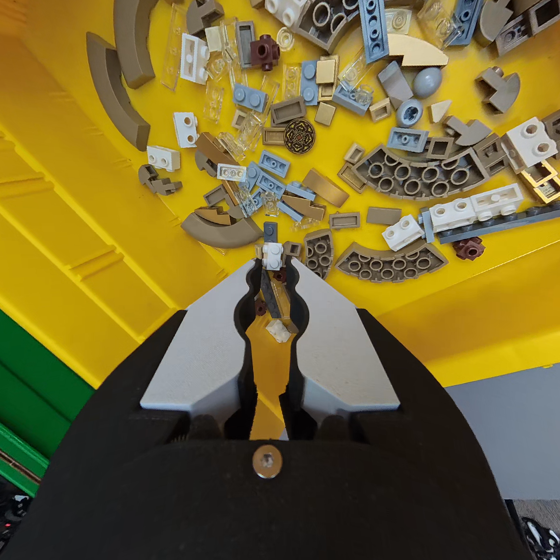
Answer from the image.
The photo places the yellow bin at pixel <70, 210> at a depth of 13 centimeters.
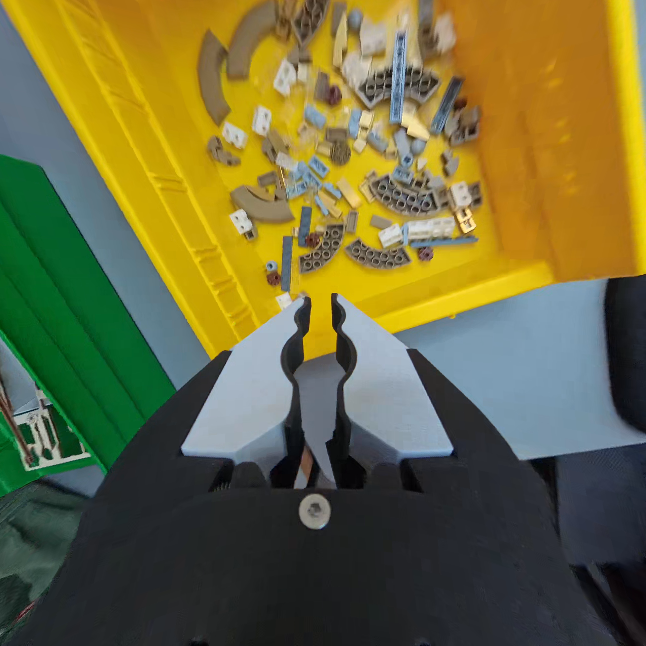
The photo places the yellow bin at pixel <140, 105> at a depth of 17 centimeters.
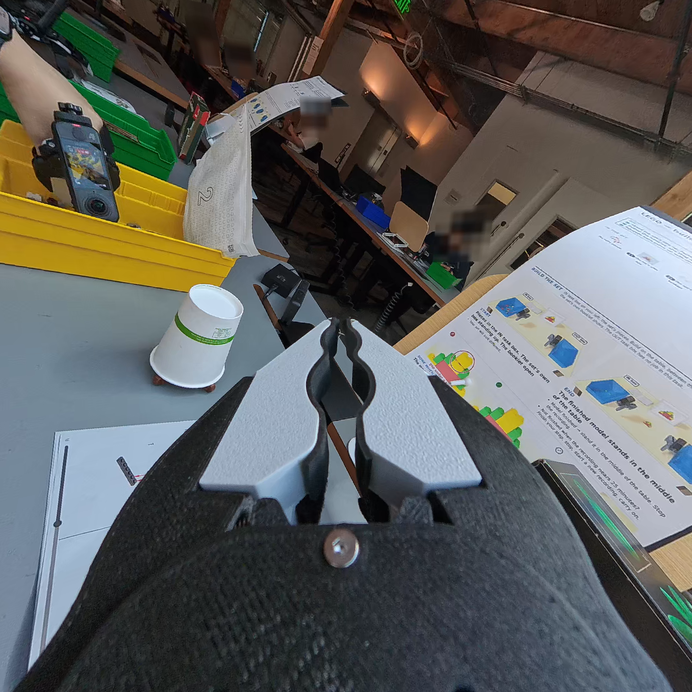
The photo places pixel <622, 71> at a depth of 300 centimeters.
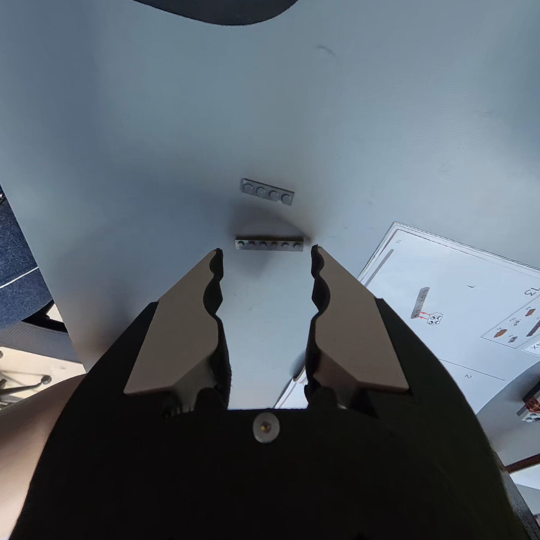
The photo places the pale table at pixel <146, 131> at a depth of 13 centimeters.
